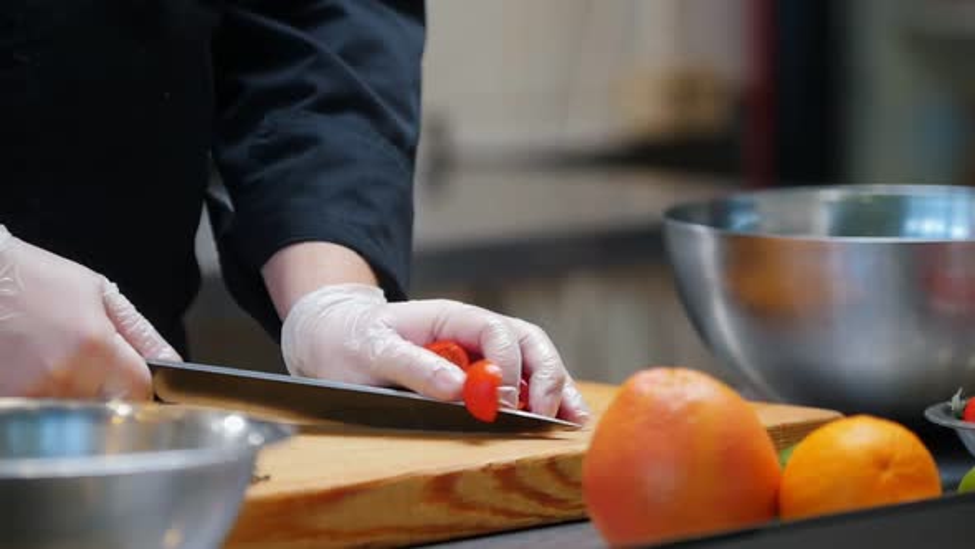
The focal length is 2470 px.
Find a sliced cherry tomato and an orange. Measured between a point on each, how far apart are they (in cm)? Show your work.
Sliced cherry tomato: at (483, 391), depth ~ 116.8 cm
Orange: at (856, 468), depth ~ 98.4 cm
Gap in the image plane ~ 15.1 cm
Depth gap = 116.8 - 98.4 = 18.4 cm
Straight-line distance = sqrt(gap in the image plane**2 + depth gap**2) = sqrt(15.1**2 + 18.4**2) = 23.8 cm
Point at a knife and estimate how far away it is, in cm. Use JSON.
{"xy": [326, 401], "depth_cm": 121.4}
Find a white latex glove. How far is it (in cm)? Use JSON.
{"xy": [404, 334], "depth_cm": 128.0}
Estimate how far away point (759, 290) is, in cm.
127.3
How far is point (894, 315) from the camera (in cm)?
123.3
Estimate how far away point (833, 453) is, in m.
0.991
